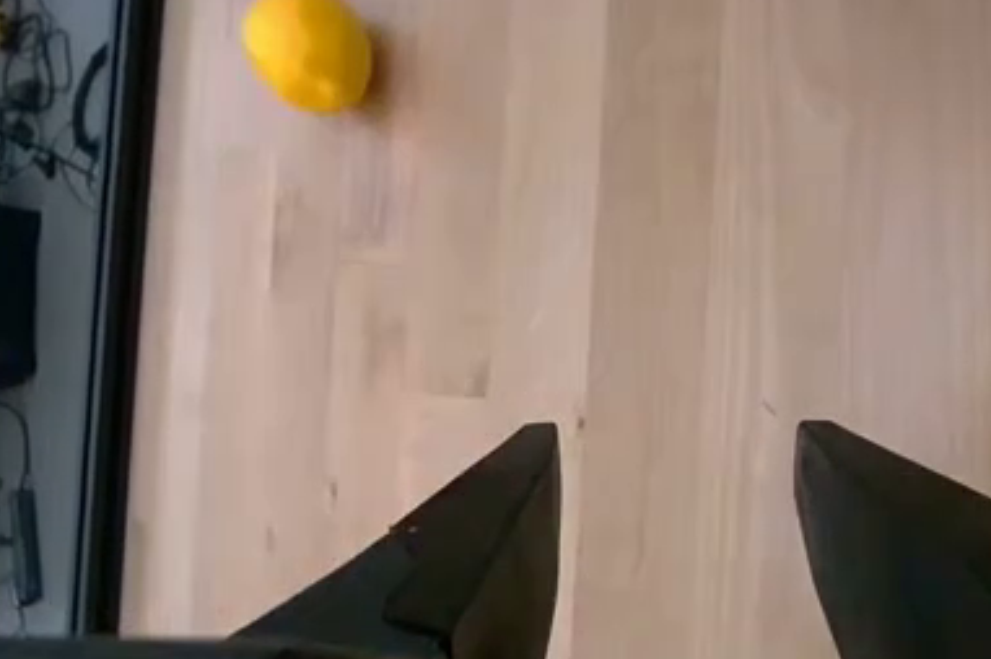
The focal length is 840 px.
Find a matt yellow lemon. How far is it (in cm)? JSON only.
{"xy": [304, 29], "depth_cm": 35.1}
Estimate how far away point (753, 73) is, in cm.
28.8
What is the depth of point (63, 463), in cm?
218.1
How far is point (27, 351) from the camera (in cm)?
227.9
